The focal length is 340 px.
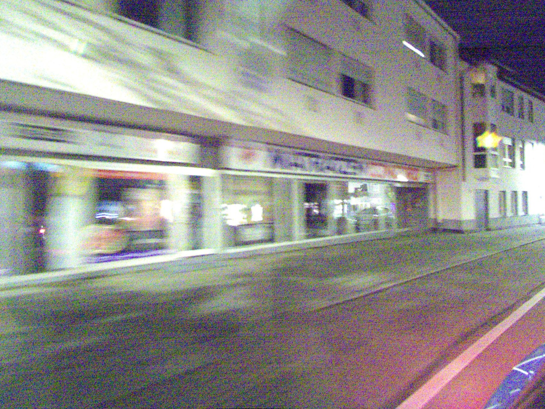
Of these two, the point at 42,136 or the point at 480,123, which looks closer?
the point at 42,136

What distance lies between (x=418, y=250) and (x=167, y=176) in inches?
305

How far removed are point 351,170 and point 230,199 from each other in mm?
5630

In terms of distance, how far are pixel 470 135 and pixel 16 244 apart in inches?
774

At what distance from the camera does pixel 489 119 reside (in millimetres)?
18121

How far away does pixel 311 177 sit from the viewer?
1143 centimetres

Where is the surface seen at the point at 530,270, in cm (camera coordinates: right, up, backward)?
(575, -141, -795)

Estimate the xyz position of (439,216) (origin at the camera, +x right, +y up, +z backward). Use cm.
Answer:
(875, -60, -1831)

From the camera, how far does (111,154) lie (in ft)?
22.1

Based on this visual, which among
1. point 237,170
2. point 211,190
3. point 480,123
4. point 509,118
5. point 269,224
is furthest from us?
point 509,118

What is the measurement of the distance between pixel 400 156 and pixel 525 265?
6450 mm

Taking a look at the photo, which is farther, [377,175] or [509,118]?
[509,118]

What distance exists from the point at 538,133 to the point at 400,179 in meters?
15.5

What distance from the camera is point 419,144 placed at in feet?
46.2

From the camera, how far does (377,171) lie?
14262 millimetres

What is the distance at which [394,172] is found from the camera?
15291 millimetres

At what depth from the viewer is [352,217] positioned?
13.4 meters

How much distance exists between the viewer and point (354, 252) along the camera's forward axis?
9973 millimetres

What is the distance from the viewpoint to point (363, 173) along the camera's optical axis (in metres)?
13.4

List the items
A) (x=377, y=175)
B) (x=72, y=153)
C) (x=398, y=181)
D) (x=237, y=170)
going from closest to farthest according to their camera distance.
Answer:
(x=72, y=153), (x=237, y=170), (x=377, y=175), (x=398, y=181)

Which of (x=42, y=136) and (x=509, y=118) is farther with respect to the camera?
(x=509, y=118)

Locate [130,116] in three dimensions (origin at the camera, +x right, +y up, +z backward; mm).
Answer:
(-2851, 1700, -6610)

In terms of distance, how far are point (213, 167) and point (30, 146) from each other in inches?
158
